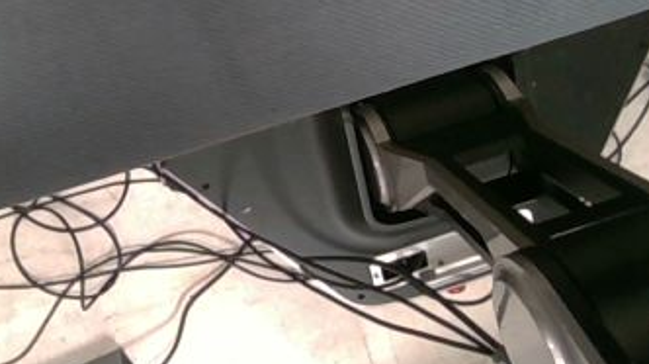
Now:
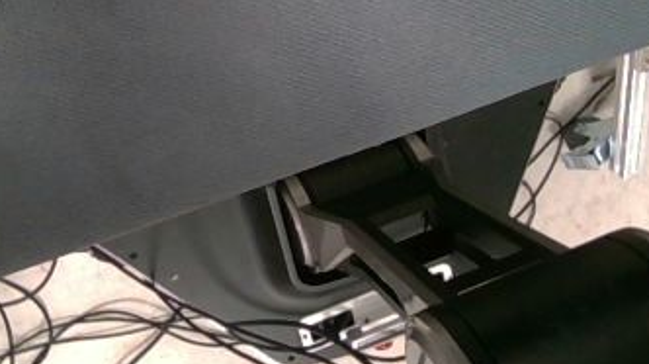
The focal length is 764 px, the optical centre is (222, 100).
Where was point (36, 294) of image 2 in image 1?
[106, 222]
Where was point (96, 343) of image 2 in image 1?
[164, 272]
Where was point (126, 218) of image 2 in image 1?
[239, 118]
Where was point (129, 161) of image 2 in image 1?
[247, 53]
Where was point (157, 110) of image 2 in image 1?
out of view
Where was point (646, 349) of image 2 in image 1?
out of view
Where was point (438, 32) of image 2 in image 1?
out of view
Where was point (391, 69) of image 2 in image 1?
out of view
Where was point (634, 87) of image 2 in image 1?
out of view
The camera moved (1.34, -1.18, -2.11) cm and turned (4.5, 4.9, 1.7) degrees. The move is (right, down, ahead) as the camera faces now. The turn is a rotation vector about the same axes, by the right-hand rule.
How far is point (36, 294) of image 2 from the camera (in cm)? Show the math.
In image 1: (106, 222)
Lens distortion: small
Corrected for the turn = (106, 222) rotated by (-4.5, -4.9, -1.7) degrees = (40, 292)
Disparity in x = 40 − 36 = 4 px, too small to triangulate
Depth by eye ≈ 114.3 cm
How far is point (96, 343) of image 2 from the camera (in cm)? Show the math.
In image 1: (164, 272)
Lens distortion: small
Corrected for the turn = (164, 272) rotated by (-4.5, -4.9, -1.7) degrees = (102, 341)
Disparity in x = 102 − 96 = 6 px, too small to triangulate
Depth by eye ≈ 120.5 cm
